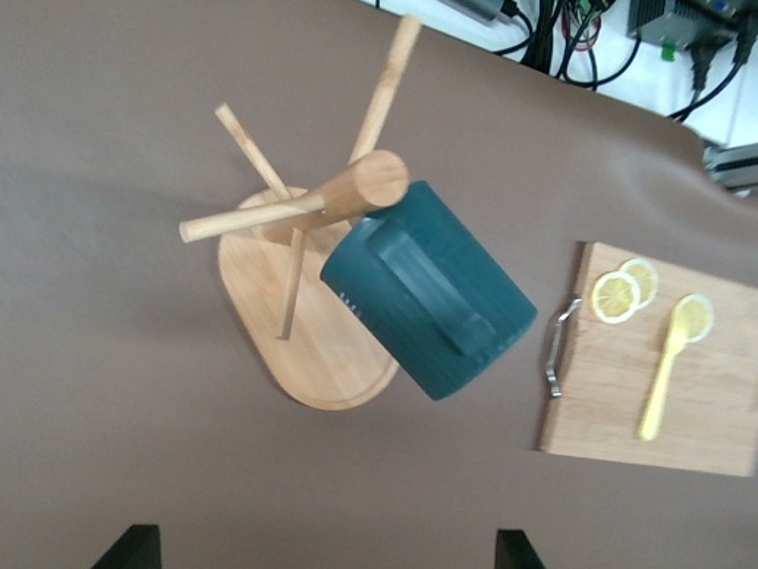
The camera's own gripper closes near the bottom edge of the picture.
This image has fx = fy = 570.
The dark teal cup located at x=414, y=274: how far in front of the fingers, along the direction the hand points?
For the fingertips to be even with the dark teal cup located at x=414, y=274, the arm must advance 108 mm.
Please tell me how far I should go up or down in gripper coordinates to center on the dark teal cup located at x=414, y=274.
The up/down move of the end effector in its own frame that lines it up with the dark teal cup located at x=414, y=274 is 86 mm up.
